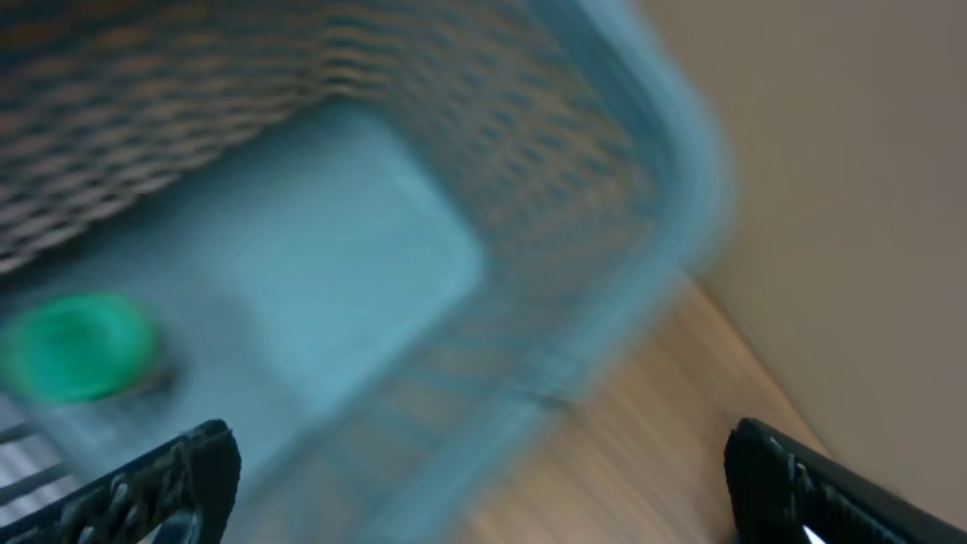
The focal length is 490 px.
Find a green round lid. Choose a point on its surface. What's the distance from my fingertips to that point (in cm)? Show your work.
Where the fingertips would meet: at (479, 447), depth ~ 9.5 cm
Green round lid: at (79, 342), depth ~ 28.7 cm
Forward = object depth - fingertip depth = 28.7 - 9.5 = 19.2 cm
Right of the fingertips ~ -23.9 cm
Down from the fingertips ~ 0.7 cm
Total distance = sqrt(forward**2 + right**2 + down**2) = sqrt(19.2**2 + (-23.9)**2 + 0.7**2) = 30.7 cm
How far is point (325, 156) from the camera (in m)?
0.453
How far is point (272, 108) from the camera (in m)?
0.400
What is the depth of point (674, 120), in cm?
26.2
